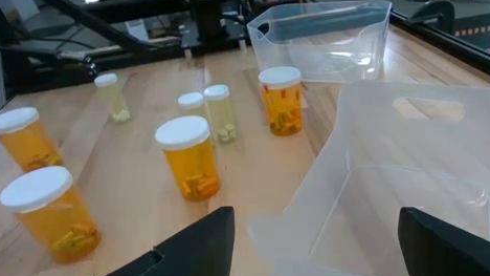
Operator: Should the gripper move to the right or to the left in order to pull away from the cap at (x=10, y=122)? Return JSON.
Robot: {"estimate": "right"}
Operator: In the picture, does the path from the pill bottle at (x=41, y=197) to the cap at (x=10, y=122) go down or up? Return JSON.
Robot: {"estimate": "up"}
Operator: The camera is staying still. Which way should the pill bottle move so it's centred from side to side in the photo? Return JSON.
Robot: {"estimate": "right"}
Operator: depth check: moving the cap at (x=10, y=122) to the pill bottle, does it go closer to the camera or farther from it? Return JSON.
Robot: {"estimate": "closer"}
